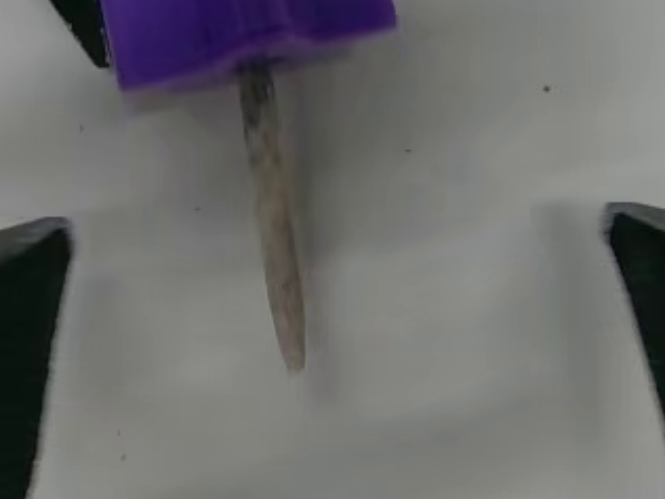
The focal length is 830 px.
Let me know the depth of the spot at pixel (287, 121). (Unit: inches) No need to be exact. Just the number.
4

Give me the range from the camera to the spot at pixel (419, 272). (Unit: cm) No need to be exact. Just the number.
12

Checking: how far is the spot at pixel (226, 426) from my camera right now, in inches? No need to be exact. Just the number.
4

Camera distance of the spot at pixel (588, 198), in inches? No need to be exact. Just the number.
5

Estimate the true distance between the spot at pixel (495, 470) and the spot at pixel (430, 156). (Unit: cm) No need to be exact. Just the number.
5

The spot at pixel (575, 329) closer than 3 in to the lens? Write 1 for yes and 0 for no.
0

